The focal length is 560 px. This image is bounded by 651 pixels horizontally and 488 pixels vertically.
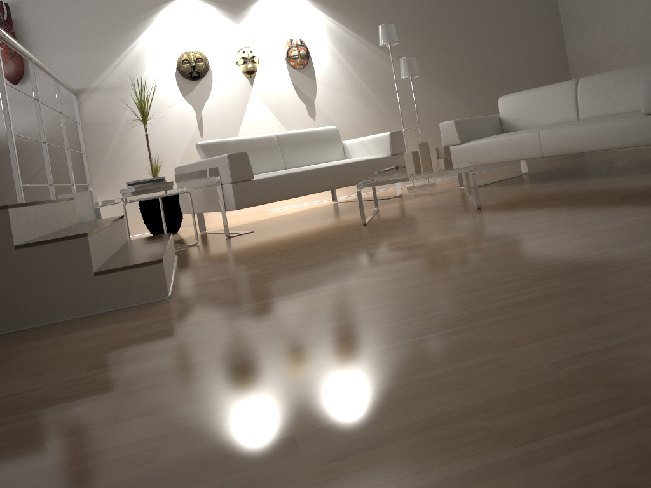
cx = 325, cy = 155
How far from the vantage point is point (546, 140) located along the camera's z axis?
3945 millimetres

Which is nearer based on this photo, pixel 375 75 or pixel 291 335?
pixel 291 335

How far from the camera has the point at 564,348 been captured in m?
1.04

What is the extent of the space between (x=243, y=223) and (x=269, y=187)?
101 centimetres

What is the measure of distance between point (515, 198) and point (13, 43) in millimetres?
3240

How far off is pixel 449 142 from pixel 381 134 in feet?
2.01

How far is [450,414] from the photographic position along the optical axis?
0.86 m

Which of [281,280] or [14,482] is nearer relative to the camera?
[14,482]

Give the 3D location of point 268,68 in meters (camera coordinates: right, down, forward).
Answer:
(-0.60, -0.91, 5.82)

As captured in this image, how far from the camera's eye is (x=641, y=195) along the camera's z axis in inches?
107

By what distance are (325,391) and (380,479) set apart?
0.31m

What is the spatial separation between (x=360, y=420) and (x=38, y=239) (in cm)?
176

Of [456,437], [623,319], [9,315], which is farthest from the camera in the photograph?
[9,315]

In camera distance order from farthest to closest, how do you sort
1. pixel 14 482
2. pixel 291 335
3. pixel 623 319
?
pixel 291 335 → pixel 623 319 → pixel 14 482

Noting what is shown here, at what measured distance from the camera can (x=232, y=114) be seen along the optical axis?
5.71 meters

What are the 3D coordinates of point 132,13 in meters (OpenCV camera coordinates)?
(-1.92, -1.41, 5.53)

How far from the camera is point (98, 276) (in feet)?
6.83

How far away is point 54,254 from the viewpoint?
2.05 m

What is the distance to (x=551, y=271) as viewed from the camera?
160cm

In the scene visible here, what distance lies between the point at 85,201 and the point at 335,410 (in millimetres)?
2841

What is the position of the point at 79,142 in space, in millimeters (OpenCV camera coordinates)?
(-2361, -118, 5349)

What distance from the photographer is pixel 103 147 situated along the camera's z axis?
17.7 ft

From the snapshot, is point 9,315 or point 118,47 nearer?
point 9,315
